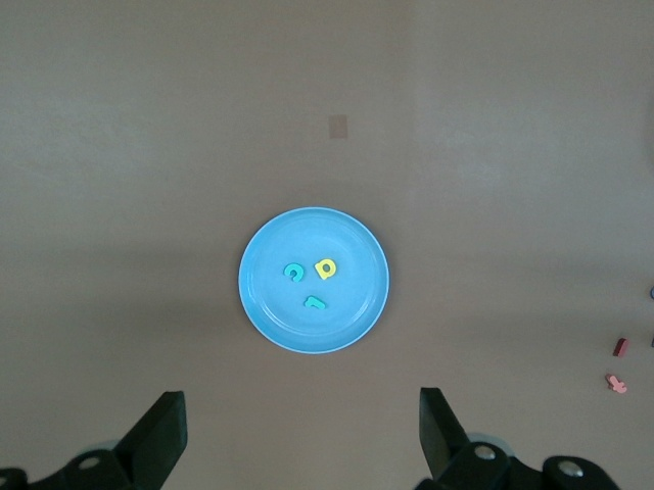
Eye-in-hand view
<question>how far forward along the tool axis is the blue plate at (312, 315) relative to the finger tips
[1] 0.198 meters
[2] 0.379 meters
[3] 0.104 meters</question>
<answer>[2] 0.379 meters</answer>
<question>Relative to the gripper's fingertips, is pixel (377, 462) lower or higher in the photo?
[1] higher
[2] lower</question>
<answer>[2] lower</answer>
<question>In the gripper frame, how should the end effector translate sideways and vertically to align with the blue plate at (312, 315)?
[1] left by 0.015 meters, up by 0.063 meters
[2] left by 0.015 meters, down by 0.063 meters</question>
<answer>[2] left by 0.015 meters, down by 0.063 meters</answer>
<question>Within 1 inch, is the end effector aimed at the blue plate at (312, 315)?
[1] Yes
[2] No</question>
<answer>[2] No</answer>
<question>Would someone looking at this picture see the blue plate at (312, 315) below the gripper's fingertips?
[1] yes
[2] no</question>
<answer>[2] no</answer>
